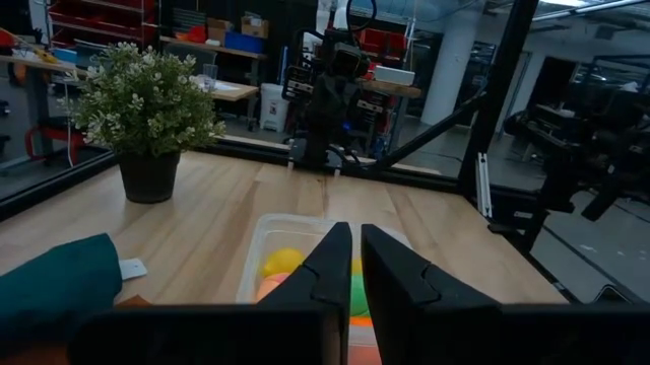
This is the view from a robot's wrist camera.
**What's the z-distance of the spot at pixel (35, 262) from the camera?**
28.3 cm.

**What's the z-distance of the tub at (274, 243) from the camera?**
39.3 cm.

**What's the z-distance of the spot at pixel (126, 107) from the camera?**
39.8 cm.

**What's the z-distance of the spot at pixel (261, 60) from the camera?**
433.6 cm.

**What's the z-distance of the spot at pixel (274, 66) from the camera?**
450.7 cm.

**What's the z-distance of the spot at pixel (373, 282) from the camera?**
8.9 cm.

